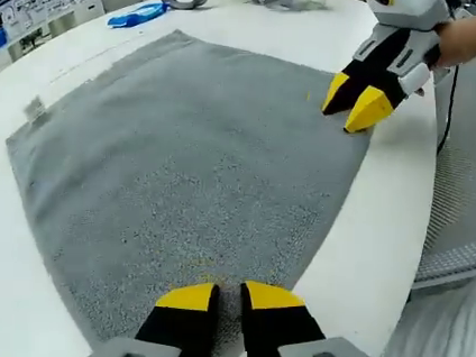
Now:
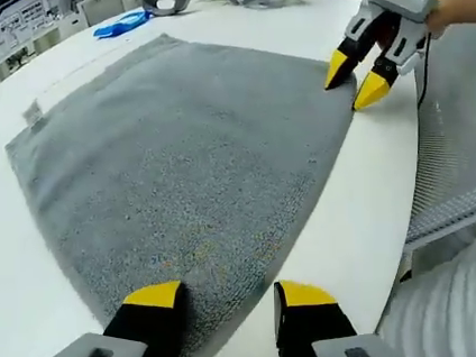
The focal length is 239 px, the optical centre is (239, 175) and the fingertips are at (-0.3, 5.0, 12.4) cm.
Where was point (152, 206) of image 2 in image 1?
[150, 230]
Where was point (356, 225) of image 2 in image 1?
[362, 266]
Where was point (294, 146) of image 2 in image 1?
[305, 173]
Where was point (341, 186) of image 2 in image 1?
[350, 222]
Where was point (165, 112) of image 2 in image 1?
[171, 122]
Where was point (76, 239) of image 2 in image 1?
[71, 257]
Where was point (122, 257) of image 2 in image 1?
[117, 283]
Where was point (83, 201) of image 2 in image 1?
[80, 215]
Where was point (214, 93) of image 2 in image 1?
[225, 104]
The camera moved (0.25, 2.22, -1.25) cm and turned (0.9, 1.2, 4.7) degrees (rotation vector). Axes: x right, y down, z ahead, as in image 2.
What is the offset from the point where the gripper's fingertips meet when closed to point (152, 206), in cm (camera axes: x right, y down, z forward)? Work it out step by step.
Match in image 1: (150, 230)
Lens distortion: too large to triangulate
Depth ~ 15.8 cm
Right of the camera ~ -6.1 cm
Down from the camera ~ 2.2 cm
Offset = (right, down, depth) - fingertips = (-6.1, 2.2, 15.8) - (-0.3, 5.0, 12.4) = (-5.8, -2.8, 3.4) cm
Would the fingertips close on that exact spot? no
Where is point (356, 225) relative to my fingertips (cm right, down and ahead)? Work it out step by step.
Match in image 1: (362, 266)
Lens distortion: too large to triangulate
Depth ~ 14.6 cm
Right of the camera ~ 8.0 cm
Down from the camera ~ 3.4 cm
Offset = (right, down, depth) - fingertips = (8.0, 3.4, 14.6) - (-0.3, 5.0, 12.4) = (8.3, -1.6, 2.2) cm
Would the fingertips close on that exact spot? no
